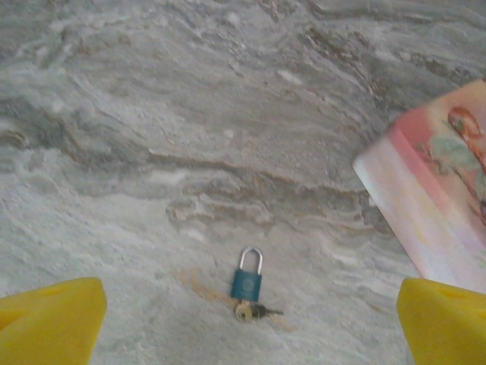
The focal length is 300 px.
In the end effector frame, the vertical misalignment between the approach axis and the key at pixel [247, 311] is 0.15 m down.
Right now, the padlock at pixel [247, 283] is 0.18 m from the gripper tips.
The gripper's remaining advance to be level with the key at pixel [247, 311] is 0.12 m.
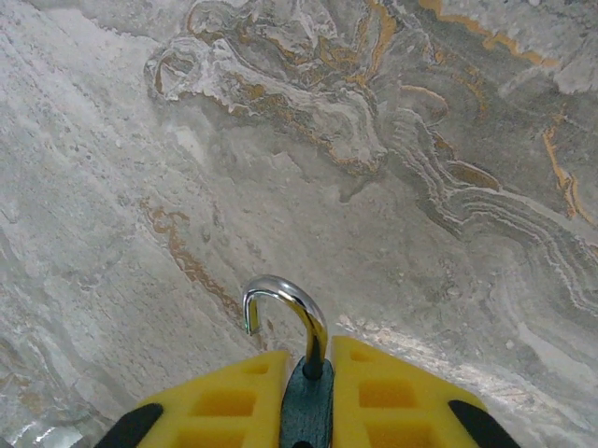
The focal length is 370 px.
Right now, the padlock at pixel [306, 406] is 0.02 m from the gripper tips.
